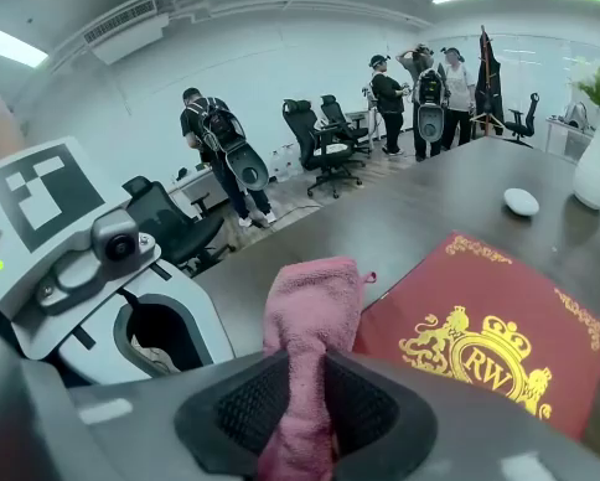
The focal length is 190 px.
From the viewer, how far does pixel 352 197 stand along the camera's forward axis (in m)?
0.371

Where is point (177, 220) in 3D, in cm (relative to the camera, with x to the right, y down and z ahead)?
(-106.0, -19.5, 147.8)

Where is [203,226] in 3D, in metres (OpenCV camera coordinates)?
(-0.769, -0.124, 1.418)

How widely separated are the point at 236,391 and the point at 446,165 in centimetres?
56.8

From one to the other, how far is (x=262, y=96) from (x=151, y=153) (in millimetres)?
1860

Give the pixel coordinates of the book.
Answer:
(494,340)

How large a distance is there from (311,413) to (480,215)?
0.343 m

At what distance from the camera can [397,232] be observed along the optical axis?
0.823 feet

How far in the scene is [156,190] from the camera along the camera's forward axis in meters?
1.447

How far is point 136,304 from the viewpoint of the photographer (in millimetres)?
85

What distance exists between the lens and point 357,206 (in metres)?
0.338

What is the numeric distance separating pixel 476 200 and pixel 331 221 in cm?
26.7

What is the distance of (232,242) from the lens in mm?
1972

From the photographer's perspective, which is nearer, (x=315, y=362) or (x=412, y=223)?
(x=315, y=362)

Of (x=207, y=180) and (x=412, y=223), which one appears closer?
(x=412, y=223)

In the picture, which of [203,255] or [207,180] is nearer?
[203,255]

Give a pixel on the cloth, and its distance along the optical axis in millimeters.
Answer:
(314, 303), 117 millimeters

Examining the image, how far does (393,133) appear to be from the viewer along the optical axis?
8.911 feet

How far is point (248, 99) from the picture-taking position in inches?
99.91
